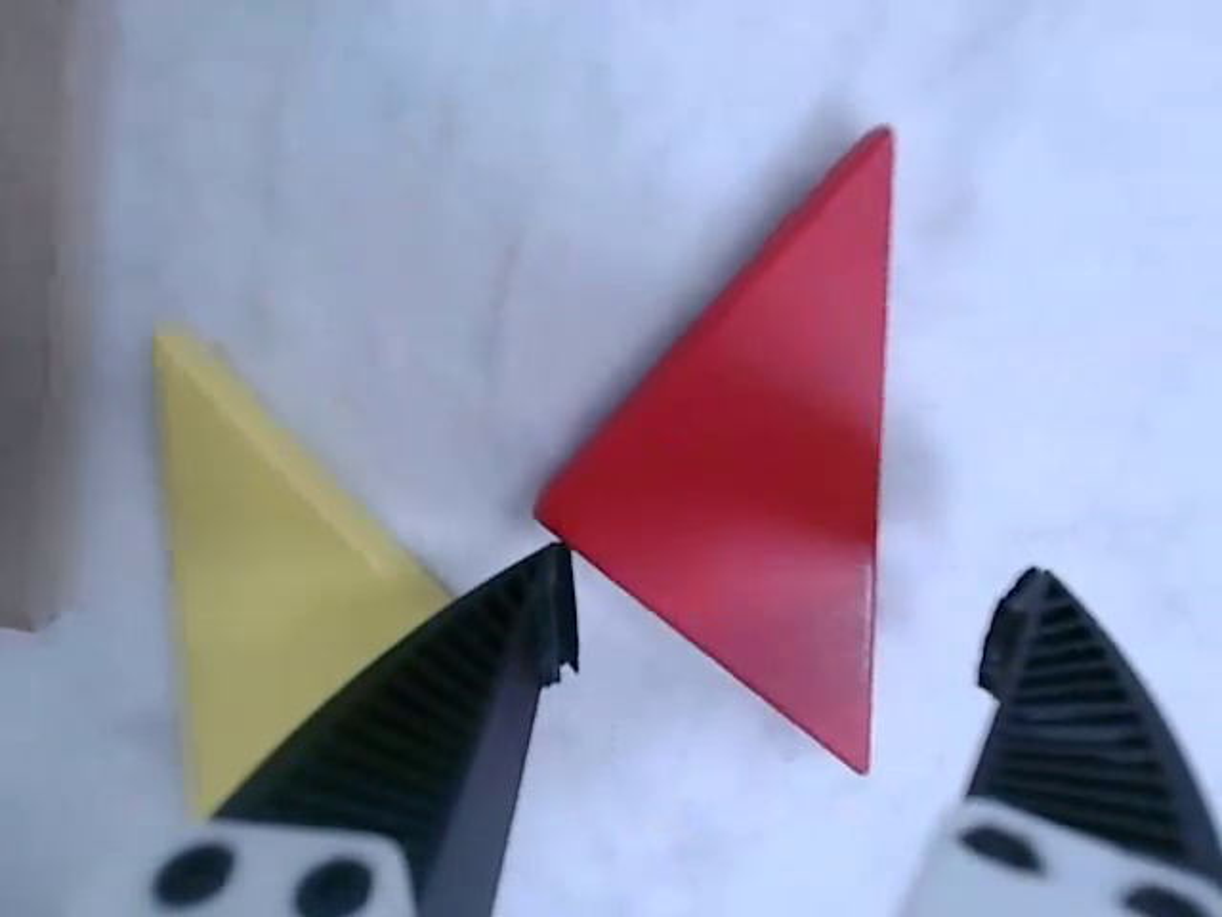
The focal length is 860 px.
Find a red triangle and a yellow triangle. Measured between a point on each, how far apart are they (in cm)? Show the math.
Red triangle: pixel (722, 495), depth ~ 12.0 cm
Yellow triangle: pixel (294, 591), depth ~ 12.7 cm
Gap across the image ~ 6.4 cm
Depth gap = 12.7 - 12.0 = 0.7 cm
Straight-line distance = sqrt(gap across the image**2 + depth gap**2) = sqrt(6.4**2 + 0.7**2) = 6.4 cm
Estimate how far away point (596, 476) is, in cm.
11.9
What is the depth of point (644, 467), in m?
0.118
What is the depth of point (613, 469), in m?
0.119
